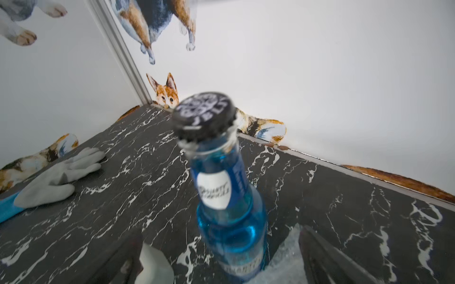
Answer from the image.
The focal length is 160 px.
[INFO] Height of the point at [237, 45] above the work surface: 166 mm
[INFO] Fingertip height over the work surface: 145 mm
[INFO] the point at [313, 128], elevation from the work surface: 35 mm
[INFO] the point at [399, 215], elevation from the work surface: 0 mm
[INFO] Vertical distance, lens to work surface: 245 mm
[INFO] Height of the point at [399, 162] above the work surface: 16 mm
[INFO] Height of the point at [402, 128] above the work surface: 68 mm
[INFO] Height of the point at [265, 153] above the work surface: 0 mm
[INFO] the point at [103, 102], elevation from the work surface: 48 mm
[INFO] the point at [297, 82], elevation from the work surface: 111 mm
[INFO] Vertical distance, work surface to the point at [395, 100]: 104 mm
